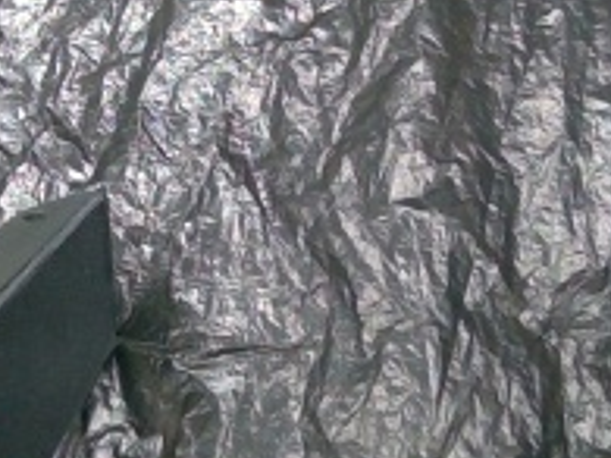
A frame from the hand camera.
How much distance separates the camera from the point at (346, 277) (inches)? Depth: 4.1 in.
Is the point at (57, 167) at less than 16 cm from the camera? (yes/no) Yes
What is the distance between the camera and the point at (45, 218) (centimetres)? 8.0 cm from the camera.
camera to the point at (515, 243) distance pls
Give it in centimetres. Around 10.7 cm.
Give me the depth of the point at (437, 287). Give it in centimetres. The depth is 10.4 cm.
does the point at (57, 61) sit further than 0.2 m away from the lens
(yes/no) No
